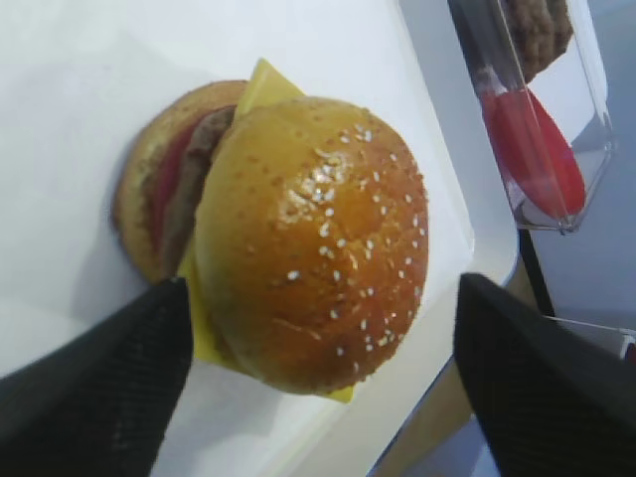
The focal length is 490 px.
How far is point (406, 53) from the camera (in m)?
0.28
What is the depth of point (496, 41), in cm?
26.6
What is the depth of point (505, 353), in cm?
9.4
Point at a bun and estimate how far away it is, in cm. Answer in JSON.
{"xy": [312, 229], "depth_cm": 11.5}
